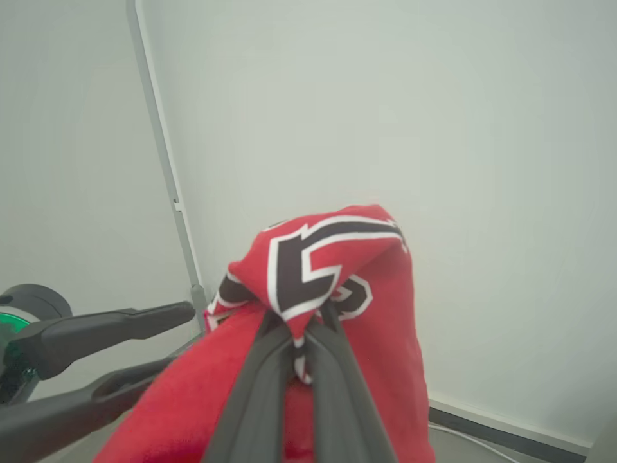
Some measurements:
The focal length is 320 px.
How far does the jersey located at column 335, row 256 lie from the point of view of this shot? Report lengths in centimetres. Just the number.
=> 9.1
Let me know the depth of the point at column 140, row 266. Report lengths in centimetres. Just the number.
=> 81.3
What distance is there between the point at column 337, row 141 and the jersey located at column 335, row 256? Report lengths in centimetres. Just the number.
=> 57.2
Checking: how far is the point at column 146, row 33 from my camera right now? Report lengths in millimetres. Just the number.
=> 782
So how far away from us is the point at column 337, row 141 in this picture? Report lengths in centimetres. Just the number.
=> 63.2
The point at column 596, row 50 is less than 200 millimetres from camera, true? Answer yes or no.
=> No.
